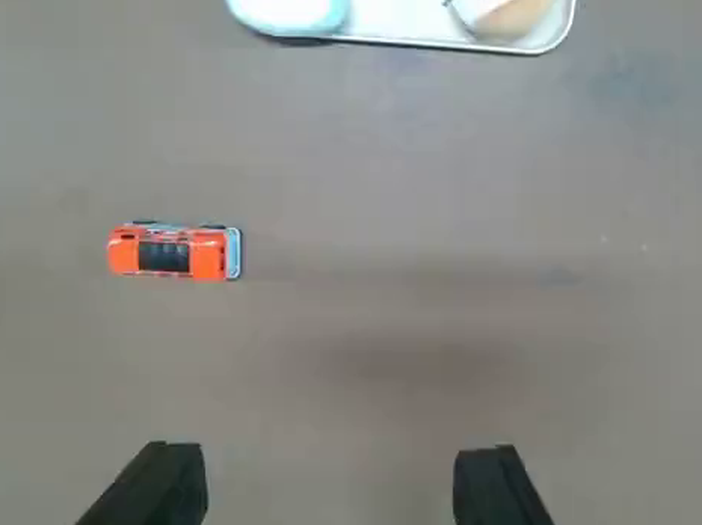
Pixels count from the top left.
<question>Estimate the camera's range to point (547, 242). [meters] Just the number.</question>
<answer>0.561</answer>
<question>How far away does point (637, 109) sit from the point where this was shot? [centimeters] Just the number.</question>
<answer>53.0</answer>
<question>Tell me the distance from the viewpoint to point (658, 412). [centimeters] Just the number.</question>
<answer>58.1</answer>
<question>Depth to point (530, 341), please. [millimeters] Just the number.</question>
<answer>581</answer>
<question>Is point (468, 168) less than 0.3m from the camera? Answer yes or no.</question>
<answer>no</answer>
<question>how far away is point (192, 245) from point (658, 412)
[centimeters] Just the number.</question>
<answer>49.3</answer>
